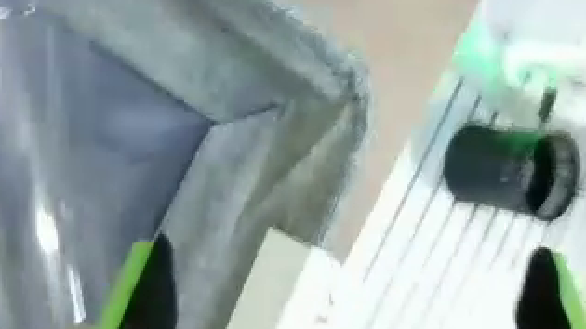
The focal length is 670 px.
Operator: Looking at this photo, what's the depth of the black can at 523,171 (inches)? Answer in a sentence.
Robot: The distance between the lens and the black can at 523,171 is 22.5 in.
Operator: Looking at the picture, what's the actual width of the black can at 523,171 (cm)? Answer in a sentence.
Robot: The black can at 523,171 has a width of 7.1 cm.
